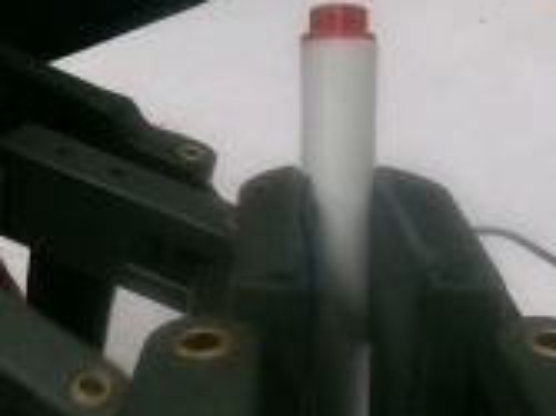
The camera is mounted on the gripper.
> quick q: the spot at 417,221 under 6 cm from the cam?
No.
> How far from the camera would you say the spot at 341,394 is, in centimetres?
11.0 cm.
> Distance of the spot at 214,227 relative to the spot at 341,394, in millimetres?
32 mm.
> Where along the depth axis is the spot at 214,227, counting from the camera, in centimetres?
10.8 cm.
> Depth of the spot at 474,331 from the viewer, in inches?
3.4 in.
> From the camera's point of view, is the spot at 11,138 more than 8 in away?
No.
